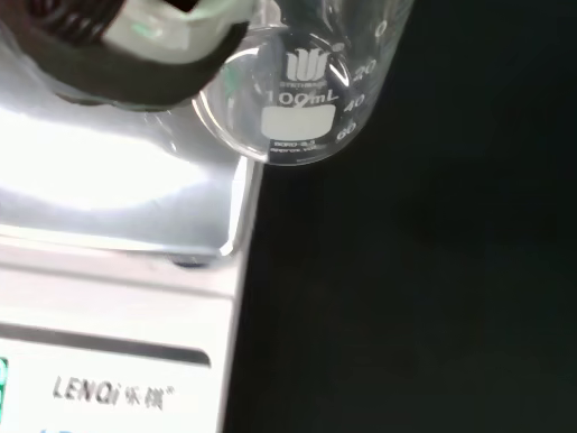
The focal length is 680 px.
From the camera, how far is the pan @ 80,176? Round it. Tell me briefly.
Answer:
From the lens, the pan @ 80,176 is about 0.28 meters away.
